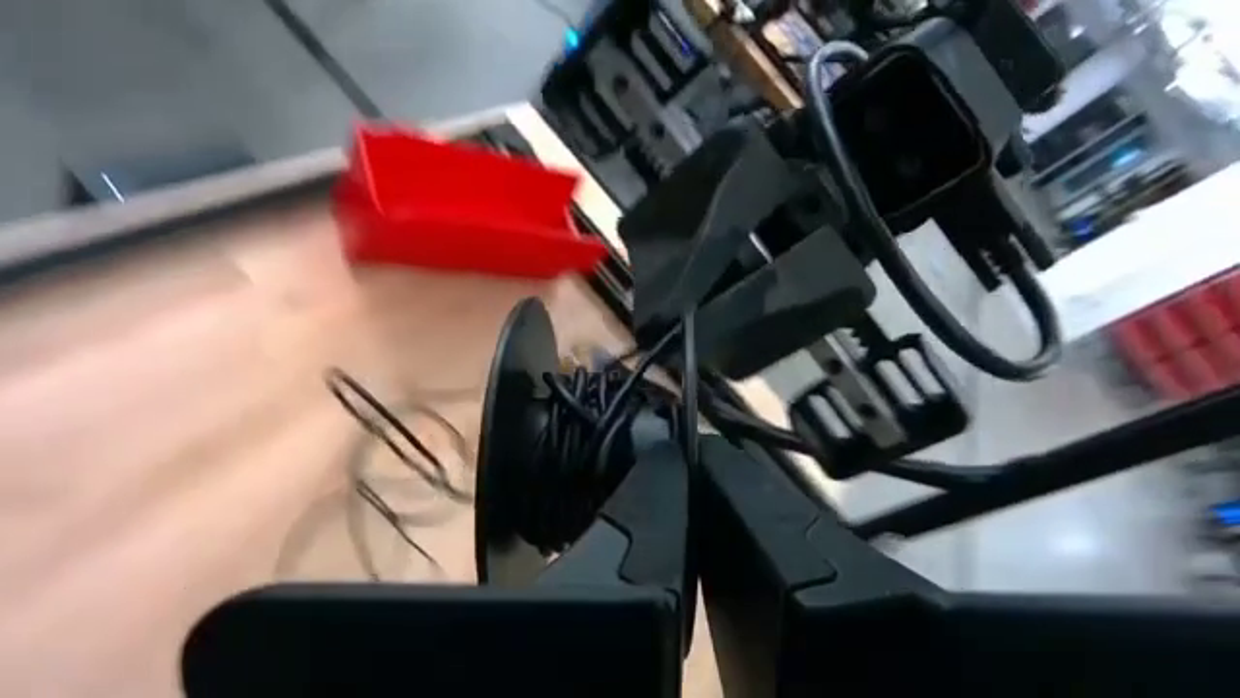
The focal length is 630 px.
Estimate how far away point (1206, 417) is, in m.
0.58
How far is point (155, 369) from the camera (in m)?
0.46
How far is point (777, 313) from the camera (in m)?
0.18
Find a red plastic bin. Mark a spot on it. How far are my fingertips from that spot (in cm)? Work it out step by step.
Where the fingertips would meet: pixel (682, 464), depth ≈ 11.0 cm
Red plastic bin: pixel (415, 187), depth ≈ 65.2 cm
Forward = object depth - fingertip depth = 65.2 - 11.0 = 54.2 cm
Right of the fingertips ≈ -22.7 cm
Down from the fingertips ≈ -19.3 cm
Total distance = √(forward² + right² + down²) = √(54.2² + (-22.7)² + (-19.3)²) = 61.8 cm
